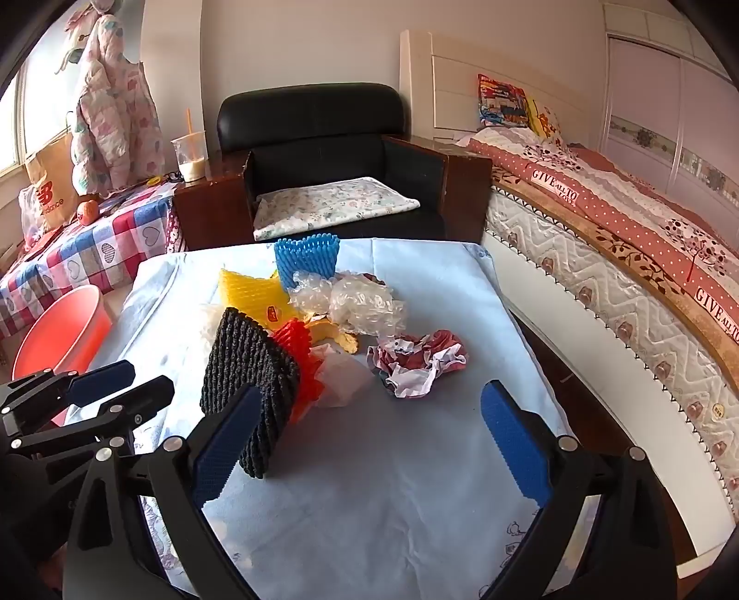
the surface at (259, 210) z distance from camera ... 71.9 cm
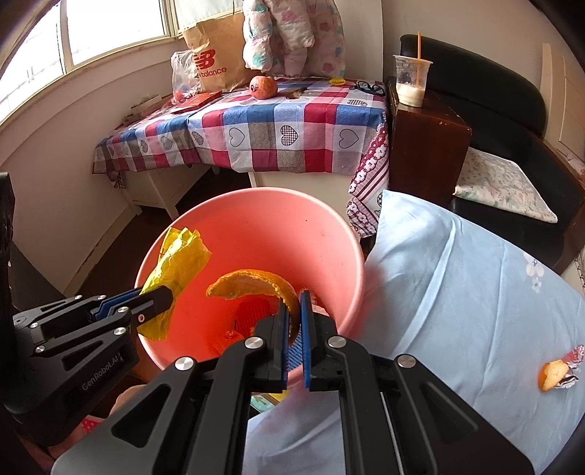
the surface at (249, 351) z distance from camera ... 7.1 cm
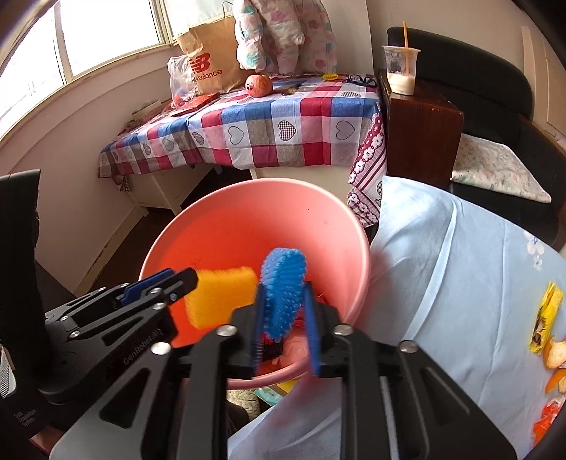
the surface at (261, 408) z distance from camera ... 44.9 cm
